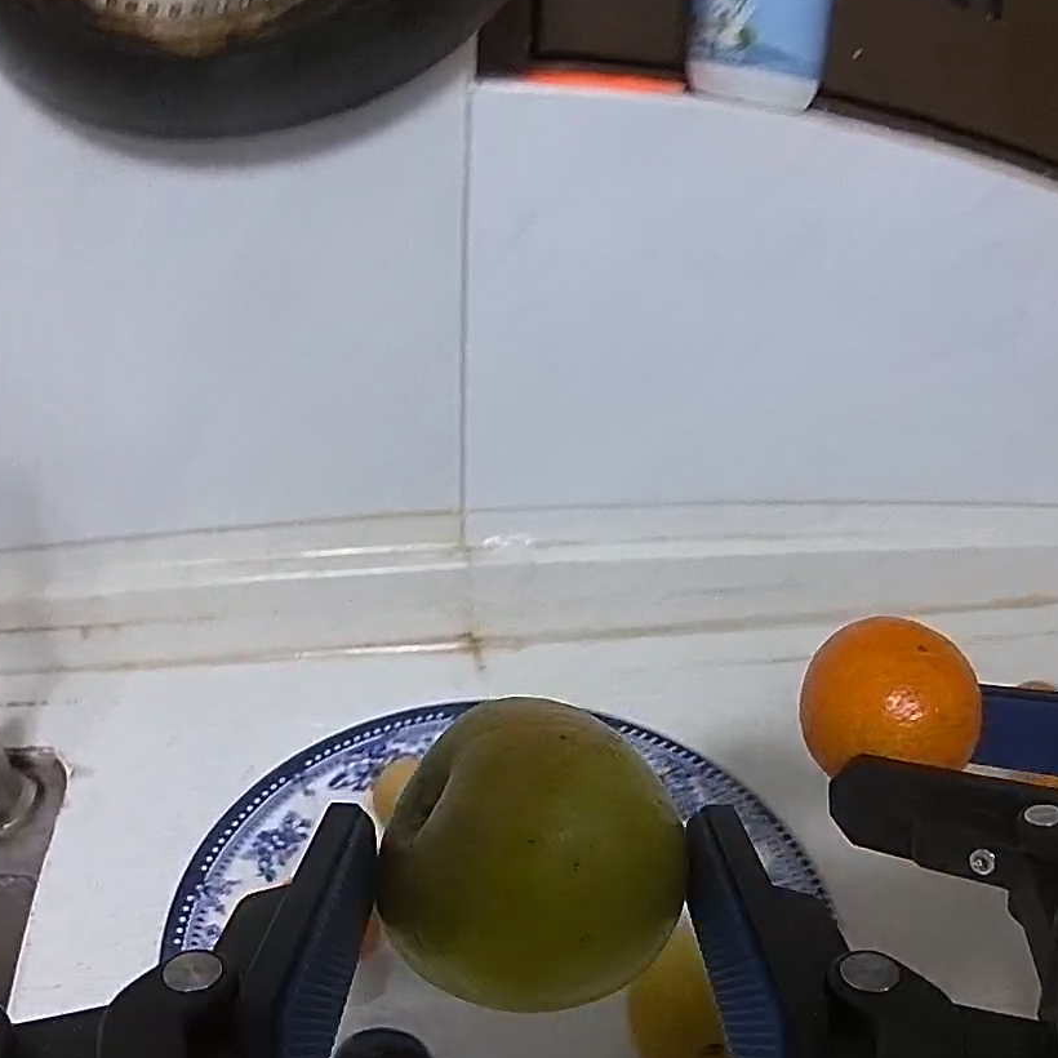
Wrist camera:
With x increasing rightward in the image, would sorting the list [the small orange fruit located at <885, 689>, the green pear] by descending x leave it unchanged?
yes
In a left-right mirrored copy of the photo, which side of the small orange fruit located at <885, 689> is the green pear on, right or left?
right
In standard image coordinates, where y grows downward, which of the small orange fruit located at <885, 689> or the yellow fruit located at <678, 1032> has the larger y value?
the yellow fruit
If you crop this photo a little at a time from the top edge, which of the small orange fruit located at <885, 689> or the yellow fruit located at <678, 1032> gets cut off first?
the small orange fruit
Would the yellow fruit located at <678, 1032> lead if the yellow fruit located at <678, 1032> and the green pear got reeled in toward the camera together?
no
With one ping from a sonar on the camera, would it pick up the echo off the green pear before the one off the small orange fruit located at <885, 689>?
yes
